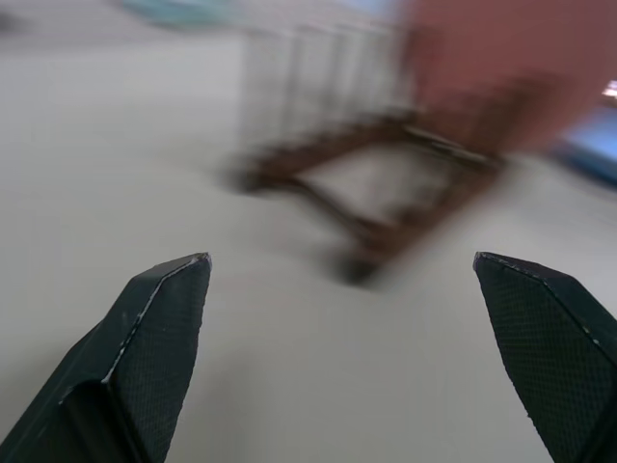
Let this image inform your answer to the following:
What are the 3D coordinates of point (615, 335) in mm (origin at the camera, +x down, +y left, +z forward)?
(17, -50, 61)

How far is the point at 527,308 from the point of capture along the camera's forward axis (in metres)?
0.079

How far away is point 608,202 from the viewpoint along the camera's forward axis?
0.342m

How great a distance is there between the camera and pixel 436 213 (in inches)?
9.32

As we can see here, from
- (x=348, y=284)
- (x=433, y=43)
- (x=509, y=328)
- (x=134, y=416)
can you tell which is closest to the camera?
(x=134, y=416)

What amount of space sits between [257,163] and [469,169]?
0.566ft

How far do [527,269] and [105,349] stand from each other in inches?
3.25

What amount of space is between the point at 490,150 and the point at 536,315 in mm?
265

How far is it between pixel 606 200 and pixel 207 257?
0.386 meters

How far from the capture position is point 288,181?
25.3 centimetres

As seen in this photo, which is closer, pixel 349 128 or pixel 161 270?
pixel 161 270

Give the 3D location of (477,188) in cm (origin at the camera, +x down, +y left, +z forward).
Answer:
(-3.3, -12.5, 27.9)

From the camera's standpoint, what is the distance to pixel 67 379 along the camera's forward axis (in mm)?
56

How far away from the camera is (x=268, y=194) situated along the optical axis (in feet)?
0.825

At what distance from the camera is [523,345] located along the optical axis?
0.082m

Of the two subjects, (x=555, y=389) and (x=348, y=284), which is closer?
(x=555, y=389)

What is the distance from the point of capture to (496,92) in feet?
0.921

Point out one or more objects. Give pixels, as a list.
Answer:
- rack [386, 183]
